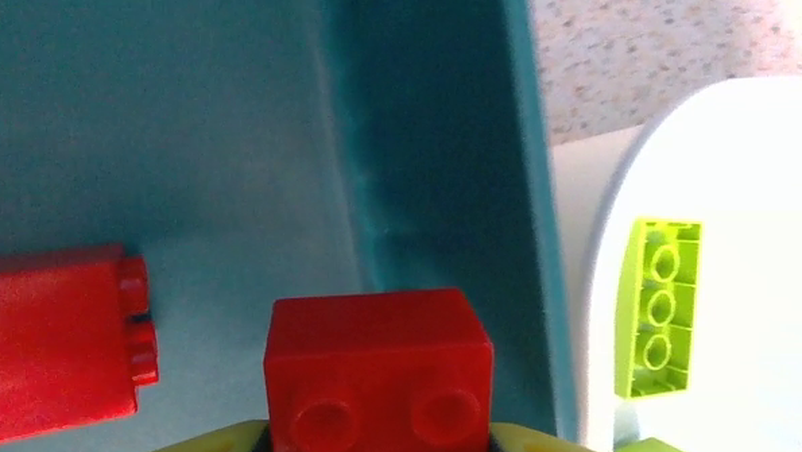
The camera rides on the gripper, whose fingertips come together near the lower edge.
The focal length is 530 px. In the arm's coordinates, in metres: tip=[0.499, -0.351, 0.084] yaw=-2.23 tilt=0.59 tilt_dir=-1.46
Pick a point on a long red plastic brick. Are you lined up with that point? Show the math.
Long red plastic brick: at (49, 351)
Going straight down, the gripper lands at: (377, 448)
Offset right in the image ≈ -0.053 m
Offset up in the image ≈ 0.016 m
Image right, in the arm's axes = (cos(yaw), sin(yaw)) = (cos(-2.23), sin(-2.23)) = (-0.612, -0.790)
Image up, in the arm's axes = (-sin(yaw), cos(yaw)) = (0.790, -0.612)
Move = offset right × image right + offset up × image up = -0.053 × (-0.612, -0.790) + 0.016 × (0.790, -0.612) = (0.045, 0.032) m
New position = tip + move = (0.499, -0.351) + (0.045, 0.032) = (0.544, -0.319) m
Distance to move = √(0.045² + 0.032²) = 0.055 m
Lined up (within 0.02 m)? 0.055 ≥ 0.02, so no
